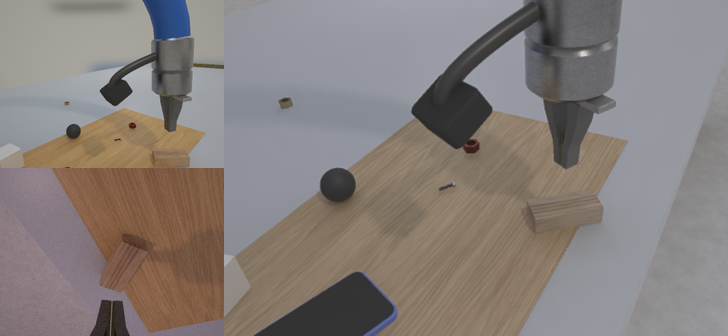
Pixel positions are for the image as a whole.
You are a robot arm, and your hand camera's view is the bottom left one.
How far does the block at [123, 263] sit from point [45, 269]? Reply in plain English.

Just about 125.4 centimetres.

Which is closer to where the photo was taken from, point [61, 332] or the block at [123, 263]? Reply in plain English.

The block at [123, 263] is the nearer one.

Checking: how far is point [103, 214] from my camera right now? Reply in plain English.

About 16.7 centimetres from the camera.

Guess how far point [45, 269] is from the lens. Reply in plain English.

It's roughly 127.8 centimetres from the lens.

